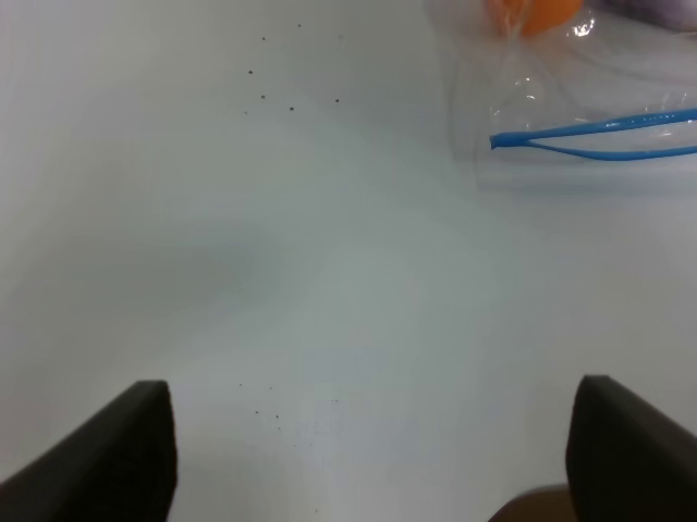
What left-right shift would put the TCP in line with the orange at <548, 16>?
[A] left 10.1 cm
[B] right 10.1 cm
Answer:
B
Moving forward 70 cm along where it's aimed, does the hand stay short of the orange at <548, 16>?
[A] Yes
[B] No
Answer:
B
